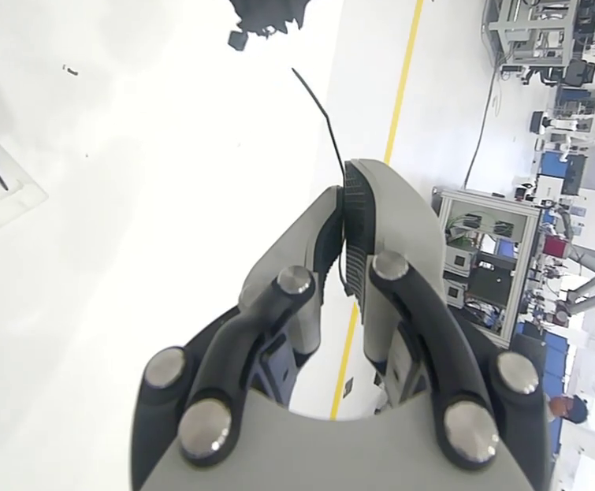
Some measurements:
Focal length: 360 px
[request] how far away is the spot at (139, 85) from the camera in this shot
[reply] 14.4 in
[request] dist the spot at (114, 109) to the spot at (139, 85)?
[reply] 1.4 in
[request] Range to the spot at (169, 441)?
[reply] 2.8 in
[request] Depth to the spot at (459, 278), please.
[reply] 125.8 in
[request] Check whether the spot at (61, 73) lies at a greater depth than the spot at (486, 241). Write 1 for yes and 0 for no.
[reply] 0
[request] Does the camera see the spot at (114, 109) at a greater distance than the spot at (562, 35)? Write 1 for yes and 0 for no.
[reply] 0
[request] What's the spatial distance between the spot at (562, 35) and the spot at (486, 241)?
[reply] 94.0 in
